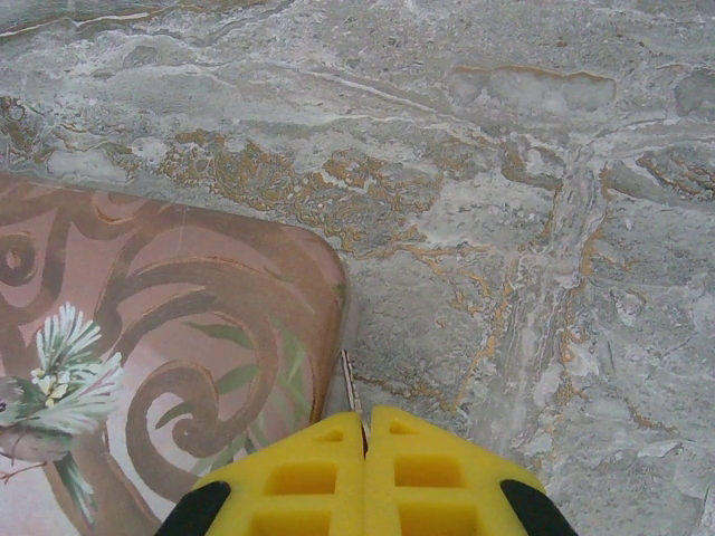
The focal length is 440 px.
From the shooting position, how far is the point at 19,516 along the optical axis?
3.98 inches

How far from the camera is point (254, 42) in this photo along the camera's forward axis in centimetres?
19.9

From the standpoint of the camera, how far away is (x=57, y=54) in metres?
0.21

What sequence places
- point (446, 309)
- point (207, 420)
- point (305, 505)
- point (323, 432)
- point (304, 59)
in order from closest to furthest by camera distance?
1. point (305, 505)
2. point (323, 432)
3. point (207, 420)
4. point (446, 309)
5. point (304, 59)

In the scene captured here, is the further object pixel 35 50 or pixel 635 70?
pixel 35 50

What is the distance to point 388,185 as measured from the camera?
0.18 meters

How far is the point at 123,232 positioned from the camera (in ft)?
0.40

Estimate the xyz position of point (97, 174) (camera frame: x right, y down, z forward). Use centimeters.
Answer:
(-11.8, -4.2, 19.5)

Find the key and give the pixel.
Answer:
[349, 383]

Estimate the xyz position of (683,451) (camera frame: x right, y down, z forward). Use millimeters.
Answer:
(120, 68, 160)

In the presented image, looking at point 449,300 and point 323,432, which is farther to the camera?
point 449,300

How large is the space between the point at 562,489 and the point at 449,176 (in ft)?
0.42

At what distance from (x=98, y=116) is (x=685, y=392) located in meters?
0.27

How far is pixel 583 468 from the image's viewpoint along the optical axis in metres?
0.16

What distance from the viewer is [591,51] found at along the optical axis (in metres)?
0.19

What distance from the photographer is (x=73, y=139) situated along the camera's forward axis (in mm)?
199

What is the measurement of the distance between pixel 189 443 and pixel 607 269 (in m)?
0.16

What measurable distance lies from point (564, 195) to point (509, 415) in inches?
3.58
